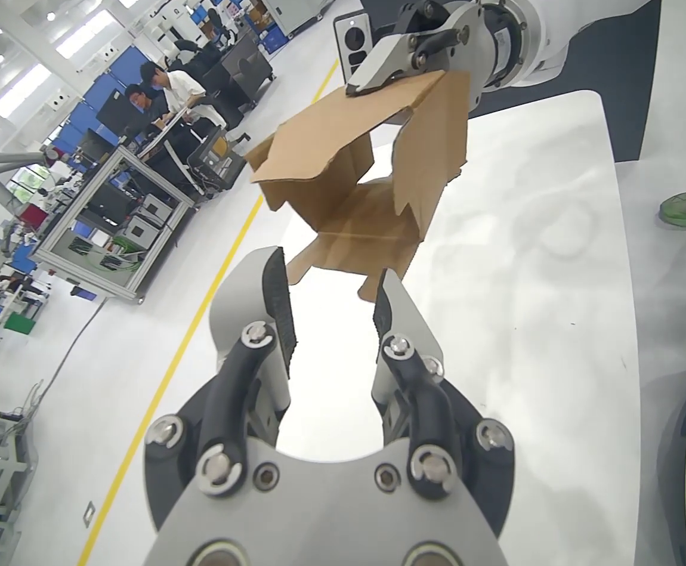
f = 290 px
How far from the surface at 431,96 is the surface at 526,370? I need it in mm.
Approximately 290 millimeters.

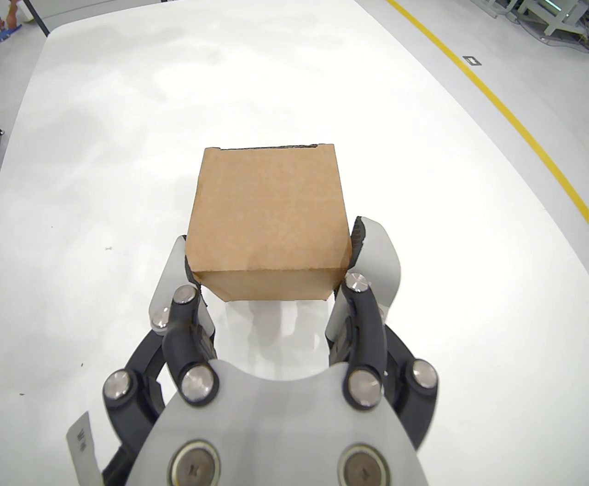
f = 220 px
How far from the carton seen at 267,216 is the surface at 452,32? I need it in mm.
Approximately 2762 millimeters.

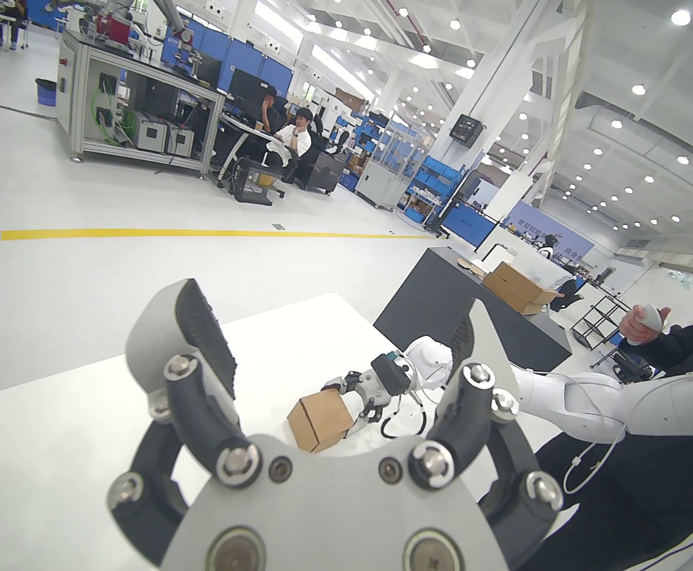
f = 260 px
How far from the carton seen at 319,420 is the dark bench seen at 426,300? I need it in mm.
Approximately 989 millimeters.

